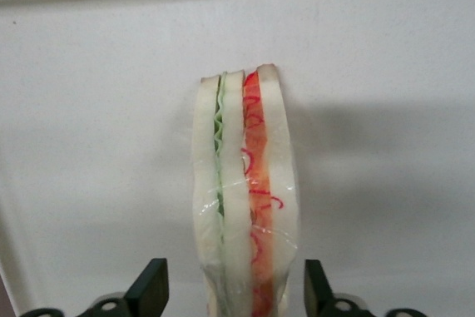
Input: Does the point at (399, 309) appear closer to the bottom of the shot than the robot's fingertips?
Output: Yes
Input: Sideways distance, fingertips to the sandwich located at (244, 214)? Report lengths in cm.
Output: Right: 0.4 cm
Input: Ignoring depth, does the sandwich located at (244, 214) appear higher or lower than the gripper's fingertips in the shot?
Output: Higher
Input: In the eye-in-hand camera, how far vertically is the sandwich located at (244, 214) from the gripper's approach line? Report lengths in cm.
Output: Up: 3.3 cm
